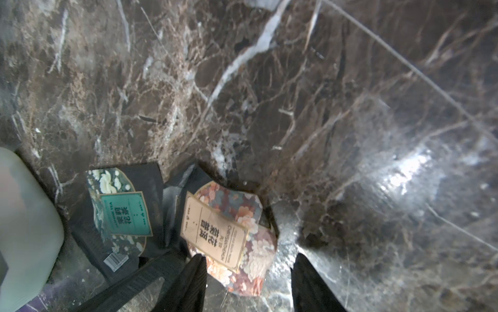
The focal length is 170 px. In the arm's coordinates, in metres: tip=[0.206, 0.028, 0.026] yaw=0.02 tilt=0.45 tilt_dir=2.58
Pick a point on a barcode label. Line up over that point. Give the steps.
Barcode label: at (116, 259)
Spot straight below the gripper: (250, 253)
Offset right in the image: about -0.150 m
Offset up in the image: about -0.062 m
Image right, in the arm's axes = (cos(yaw), sin(yaw)) = (cos(0.02), sin(0.02)) = (1.000, 0.020)
Image up, in the arm's axes = (-sin(yaw), cos(yaw)) = (-0.020, 1.000)
Move = offset right * image right + offset up * image up = -0.150 * (1.000, 0.020) + (-0.062) * (-0.020, 1.000) = (-0.149, -0.065) m
Target = tip + move = (0.206, 0.028) + (-0.149, -0.065) = (0.057, -0.037) m
Length of the move = sqrt((-0.149)^2 + (-0.065)^2) = 0.163 m
Lined up before the move (within 0.02 m)? 0.163 >= 0.02, so no
